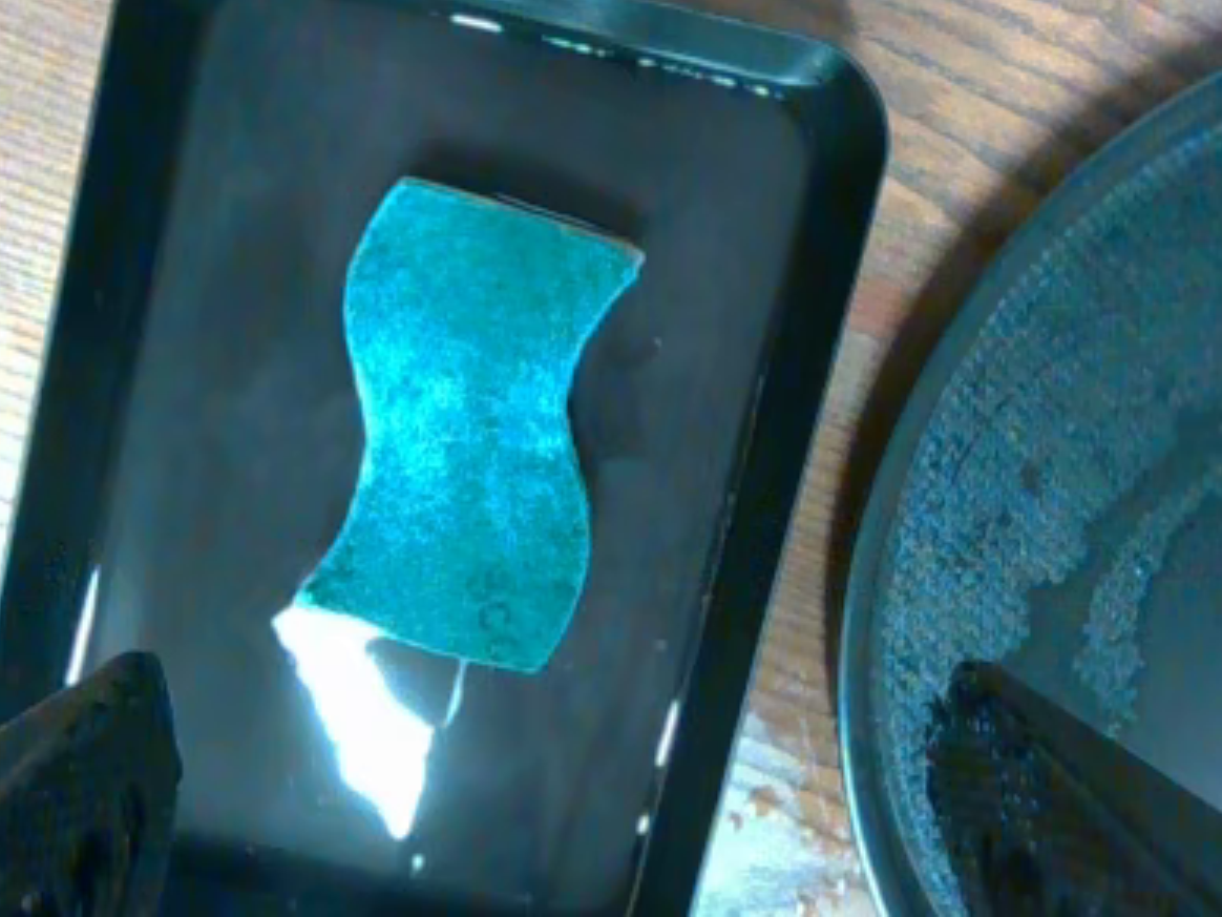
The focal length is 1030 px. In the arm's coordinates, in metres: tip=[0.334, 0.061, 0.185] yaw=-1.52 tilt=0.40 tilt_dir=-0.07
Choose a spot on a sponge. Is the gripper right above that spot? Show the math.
Sponge: pixel (470, 426)
Spot straight below the gripper: (519, 447)
Error right in the picture ≈ -0.012 m
Error up in the picture ≈ 0.006 m
Picture right, in the arm's axes = (cos(yaw), sin(yaw)) = (cos(-1.52), sin(-1.52)) = (0.051, -0.999)
Picture up, in the arm's axes = (-sin(yaw), cos(yaw)) = (0.999, 0.051)
Move = error right × picture right + error up × picture up = -0.012 × (0.051, -0.999) + 0.006 × (0.999, 0.051) = (0.005, 0.012) m
Target = tip + move = (0.334, 0.061) + (0.005, 0.012) = (0.339, 0.073) m
Distance to move = √(0.005² + 0.012²) = 0.013 m
Lined up (within 0.02 m)? 0.013 < 0.02, so yes
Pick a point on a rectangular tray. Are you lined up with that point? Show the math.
Rectangular tray: pixel (171, 256)
Spot straight below the gripper: (519, 447)
Error right in the picture ≈ -0.096 m
Error up in the picture ≈ 0.049 m
Picture right, in the arm's axes = (cos(yaw), sin(yaw)) = (cos(-1.52), sin(-1.52)) = (0.051, -0.999)
Picture up, in the arm's axes = (-sin(yaw), cos(yaw)) = (0.999, 0.051)
Move = error right × picture right + error up × picture up = -0.096 × (0.051, -0.999) + 0.049 × (0.999, 0.051) = (0.044, 0.098) m
Target = tip + move = (0.334, 0.061) + (0.044, 0.098) = (0.378, 0.159) m
Distance to move = √(0.044² + 0.098²) = 0.107 m
Lined up (within 0.02 m)? 0.107 ≥ 0.02, so no
